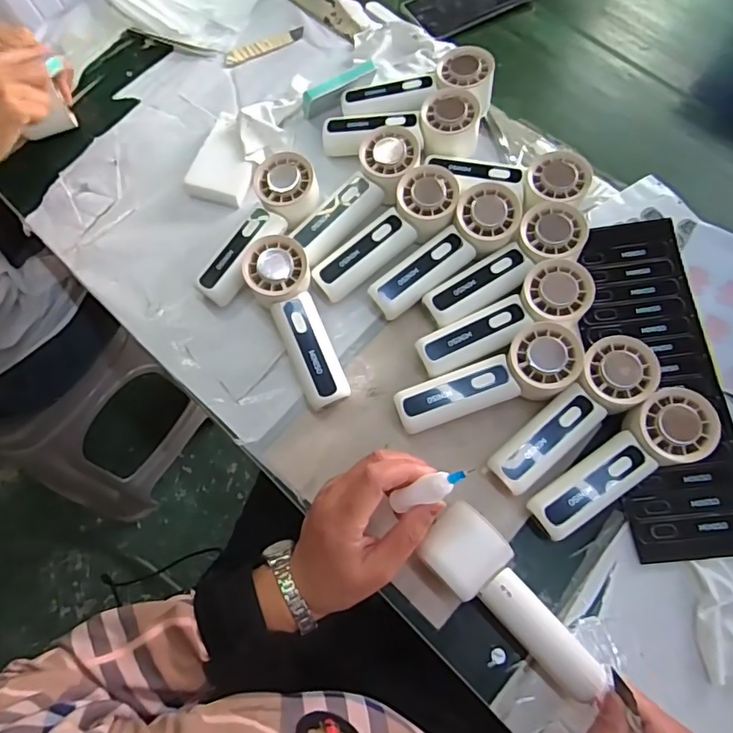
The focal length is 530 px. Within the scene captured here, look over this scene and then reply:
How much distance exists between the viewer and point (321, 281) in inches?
19.18

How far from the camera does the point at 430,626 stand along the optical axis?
41.3 centimetres

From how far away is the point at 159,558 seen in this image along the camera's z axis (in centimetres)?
110.2

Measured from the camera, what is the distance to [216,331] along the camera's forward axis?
0.499 metres

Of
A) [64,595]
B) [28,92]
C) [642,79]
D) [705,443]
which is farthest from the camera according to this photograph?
[64,595]

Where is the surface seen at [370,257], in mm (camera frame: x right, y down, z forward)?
(4, -102, 492)

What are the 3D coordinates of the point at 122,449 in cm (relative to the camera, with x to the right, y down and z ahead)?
(-55.3, 18.7, 119.9)

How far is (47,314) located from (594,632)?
665 millimetres

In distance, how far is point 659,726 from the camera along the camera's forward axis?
1.045 ft

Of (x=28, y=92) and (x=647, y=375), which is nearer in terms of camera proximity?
(x=647, y=375)

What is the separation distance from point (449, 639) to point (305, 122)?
20.62 inches

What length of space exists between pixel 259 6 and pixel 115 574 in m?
1.044

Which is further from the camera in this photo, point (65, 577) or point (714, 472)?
point (65, 577)

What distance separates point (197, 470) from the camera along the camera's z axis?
3.857 ft

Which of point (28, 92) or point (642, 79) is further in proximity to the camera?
point (642, 79)

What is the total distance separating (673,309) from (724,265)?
0.062 meters

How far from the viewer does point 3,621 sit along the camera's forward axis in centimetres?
110.2

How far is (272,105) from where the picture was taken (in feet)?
1.877

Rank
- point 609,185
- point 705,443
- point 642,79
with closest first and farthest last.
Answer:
point 705,443 < point 609,185 < point 642,79

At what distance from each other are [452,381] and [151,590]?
93.4 centimetres

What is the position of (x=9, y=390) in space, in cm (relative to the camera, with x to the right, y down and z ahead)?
(-43.5, 3.0, 64.4)

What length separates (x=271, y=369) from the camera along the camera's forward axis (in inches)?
19.12

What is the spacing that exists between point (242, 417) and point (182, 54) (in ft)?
1.462
